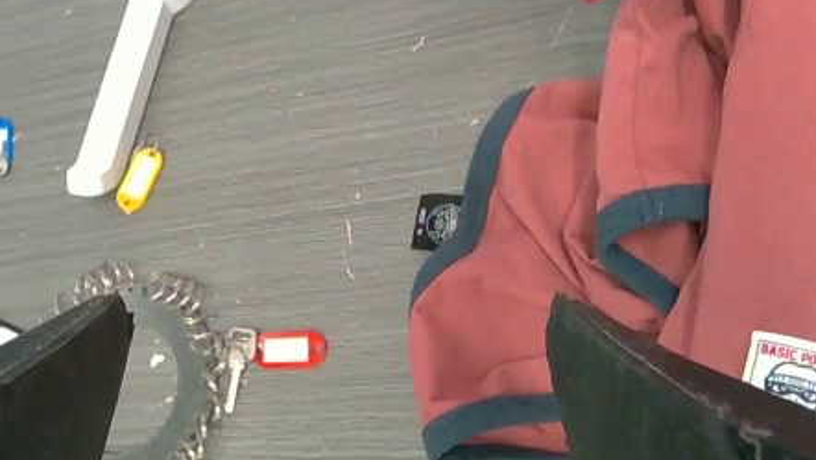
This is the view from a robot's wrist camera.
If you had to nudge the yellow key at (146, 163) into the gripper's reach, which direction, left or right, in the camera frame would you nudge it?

right

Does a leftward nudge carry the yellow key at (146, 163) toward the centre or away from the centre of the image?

away from the centre

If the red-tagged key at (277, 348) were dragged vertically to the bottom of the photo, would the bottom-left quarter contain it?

yes

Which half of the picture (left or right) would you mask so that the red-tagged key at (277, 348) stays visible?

right

